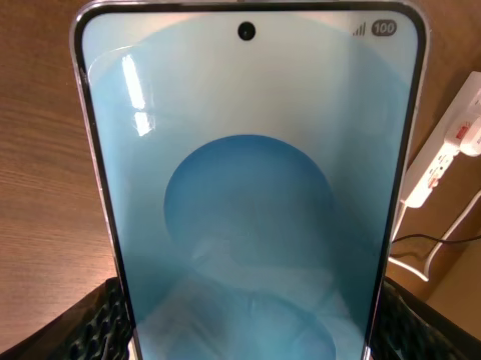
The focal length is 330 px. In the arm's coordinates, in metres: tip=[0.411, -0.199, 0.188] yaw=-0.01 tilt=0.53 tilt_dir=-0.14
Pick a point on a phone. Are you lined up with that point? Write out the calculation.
Phone: pixel (249, 98)
Spot straight below the gripper: (250, 295)
Gap right in the picture ≈ 0.001 m
Gap up in the picture ≈ 0.057 m
Picture right, in the arm's axes = (cos(yaw), sin(yaw)) = (cos(-0.01), sin(-0.01)) = (1.000, -0.010)
Picture up, in the arm's axes = (-sin(yaw), cos(yaw)) = (0.010, 1.000)
Move = gap right * picture right + gap up * picture up = 0.001 * (1.000, -0.010) + 0.057 * (0.010, 1.000) = (0.002, 0.057) m
Goal = tip + move = (0.411, -0.199) + (0.002, 0.057) = (0.413, -0.142) m
Distance to move = sqrt(0.002^2 + 0.057^2) = 0.057 m
Lined up (within 0.02 m)? 0.057 >= 0.02, so no
